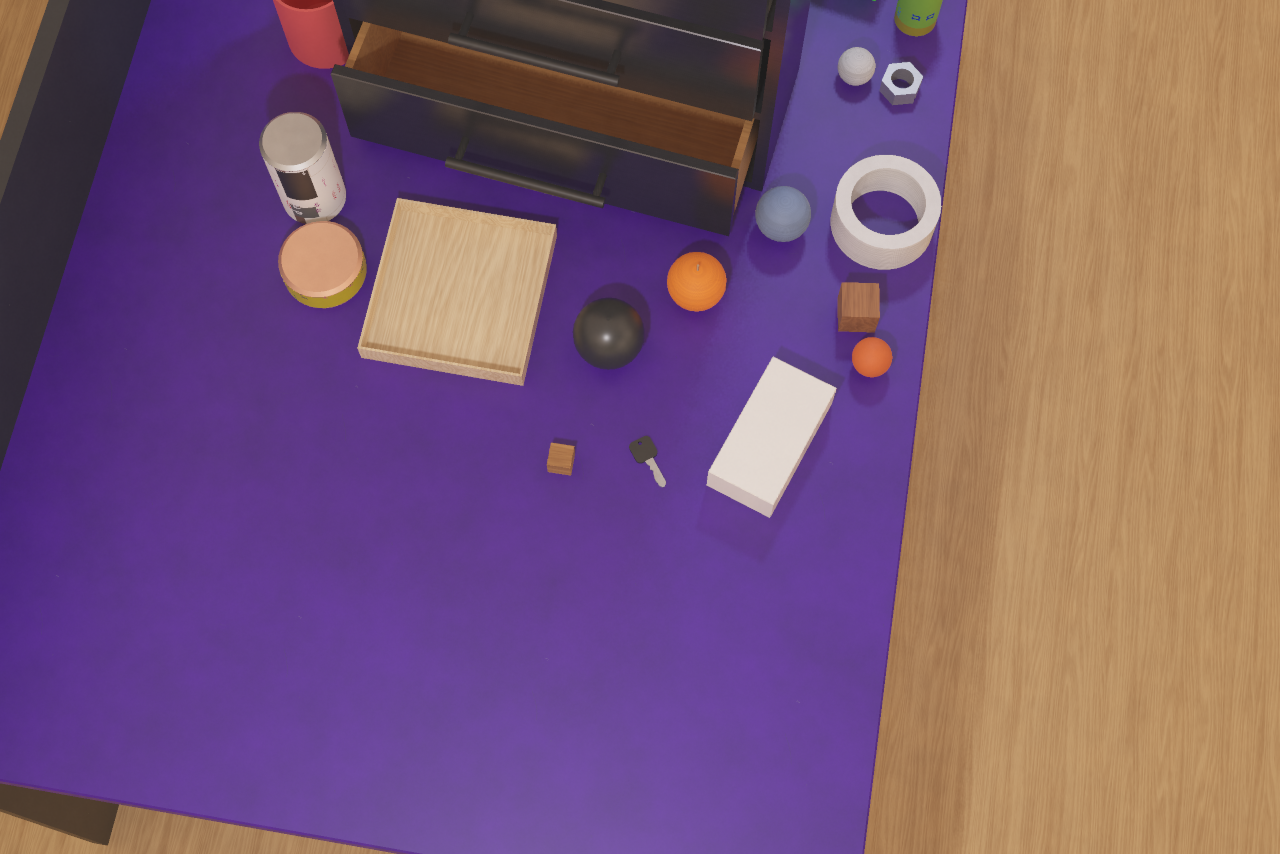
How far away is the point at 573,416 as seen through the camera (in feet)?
5.372

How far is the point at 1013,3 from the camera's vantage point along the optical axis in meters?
2.538

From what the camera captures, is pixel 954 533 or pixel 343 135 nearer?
pixel 343 135

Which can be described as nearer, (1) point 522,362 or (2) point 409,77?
(1) point 522,362

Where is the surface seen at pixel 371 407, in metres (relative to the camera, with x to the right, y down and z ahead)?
(-0.267, -0.019, 1.640)

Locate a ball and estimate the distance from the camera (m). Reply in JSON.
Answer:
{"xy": [608, 333], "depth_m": 1.594}

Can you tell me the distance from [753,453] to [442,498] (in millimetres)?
306

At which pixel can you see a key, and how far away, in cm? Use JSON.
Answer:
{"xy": [647, 456], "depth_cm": 162.0}

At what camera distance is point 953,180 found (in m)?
2.433

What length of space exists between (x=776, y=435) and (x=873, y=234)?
236 millimetres

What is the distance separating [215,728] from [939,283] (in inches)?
50.31

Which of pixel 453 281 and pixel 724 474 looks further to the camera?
pixel 453 281

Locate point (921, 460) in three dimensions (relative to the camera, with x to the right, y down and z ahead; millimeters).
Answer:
(390, 46, 2284)

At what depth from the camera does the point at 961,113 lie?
247.2 cm

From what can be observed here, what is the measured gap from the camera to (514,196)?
1.721 meters

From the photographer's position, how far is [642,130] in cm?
173.1

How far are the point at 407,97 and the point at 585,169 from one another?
18.8 centimetres

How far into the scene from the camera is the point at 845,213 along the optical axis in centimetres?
166.1

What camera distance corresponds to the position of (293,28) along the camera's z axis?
1.712m
